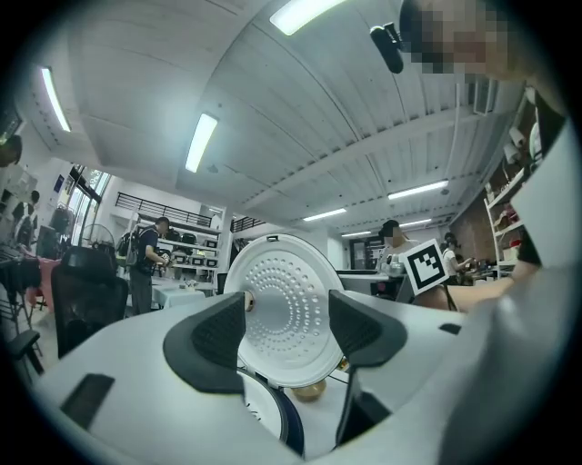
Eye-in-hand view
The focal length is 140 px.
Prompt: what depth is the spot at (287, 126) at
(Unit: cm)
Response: Somewhere near 155.8cm.

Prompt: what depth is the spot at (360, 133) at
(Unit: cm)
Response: Somewhere near 154.2cm.

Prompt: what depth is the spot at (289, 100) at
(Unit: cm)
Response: Somewhere near 120.1cm.

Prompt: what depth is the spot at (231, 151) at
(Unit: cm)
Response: Somewhere near 195.2cm.

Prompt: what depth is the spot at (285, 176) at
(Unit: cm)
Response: Somewhere near 263.7cm.

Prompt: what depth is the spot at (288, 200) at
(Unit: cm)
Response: Somewhere near 356.1cm.

